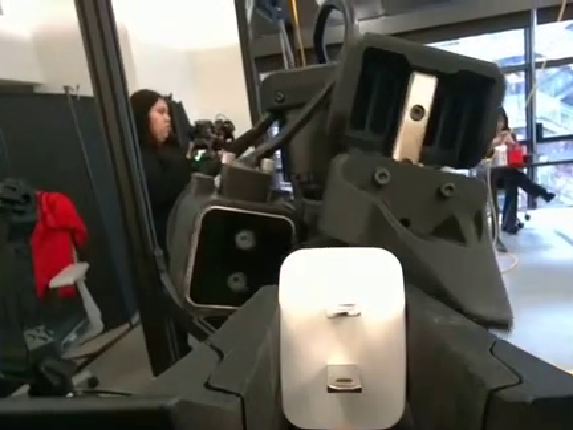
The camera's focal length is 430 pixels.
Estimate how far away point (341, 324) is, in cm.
9.5
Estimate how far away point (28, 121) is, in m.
2.68
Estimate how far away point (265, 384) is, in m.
0.08
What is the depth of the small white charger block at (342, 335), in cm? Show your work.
Physical size ≈ 4.0 cm
Edges: (342, 248), (342, 429)
Size in pixels = 429 - 248 = 181 px
Distance from the camera = focal length * physical size / size in pixels = 430 * 4.0 / 181 = 9.5 cm
